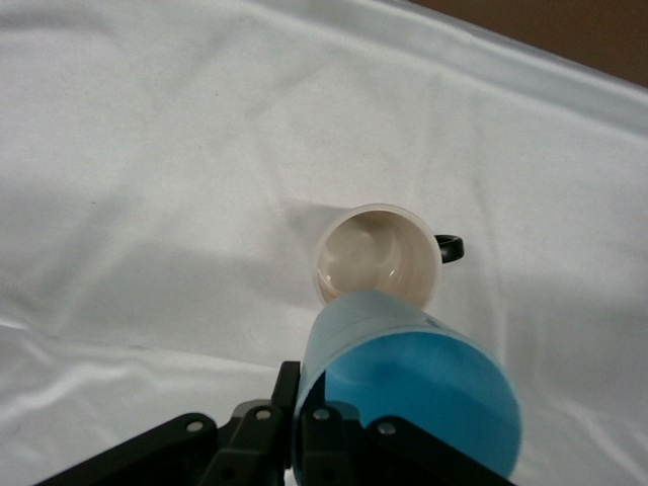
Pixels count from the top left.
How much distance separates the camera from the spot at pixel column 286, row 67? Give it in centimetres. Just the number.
34.2
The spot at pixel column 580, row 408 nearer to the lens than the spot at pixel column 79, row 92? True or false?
false
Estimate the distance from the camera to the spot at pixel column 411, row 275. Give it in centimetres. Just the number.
33.8
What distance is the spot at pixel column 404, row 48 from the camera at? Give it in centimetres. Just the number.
35.0
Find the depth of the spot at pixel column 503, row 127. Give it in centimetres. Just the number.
36.7
